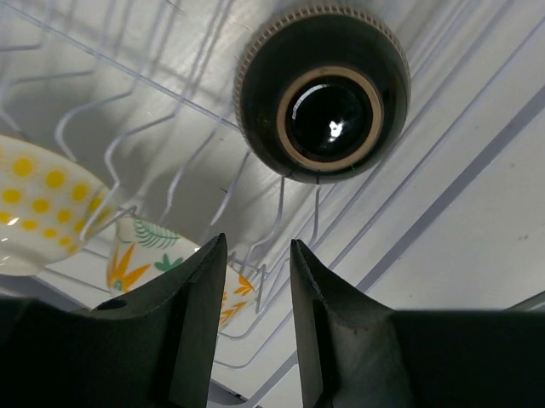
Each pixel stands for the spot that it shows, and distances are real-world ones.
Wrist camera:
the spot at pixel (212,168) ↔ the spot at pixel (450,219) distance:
21.9 cm
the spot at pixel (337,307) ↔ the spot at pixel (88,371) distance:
5.0 cm
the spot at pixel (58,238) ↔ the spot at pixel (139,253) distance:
5.0 cm
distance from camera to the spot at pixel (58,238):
20.6 cm
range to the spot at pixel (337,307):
7.5 cm
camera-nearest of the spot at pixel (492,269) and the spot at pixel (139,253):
the spot at pixel (139,253)
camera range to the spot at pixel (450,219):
30.4 cm
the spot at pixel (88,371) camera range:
4.5 cm
